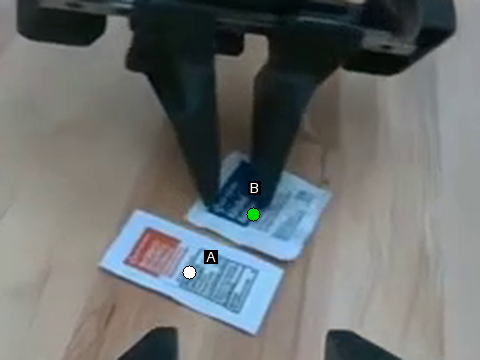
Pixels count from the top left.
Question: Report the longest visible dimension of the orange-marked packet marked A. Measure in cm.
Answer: 6.4

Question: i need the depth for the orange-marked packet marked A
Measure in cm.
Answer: 25.7

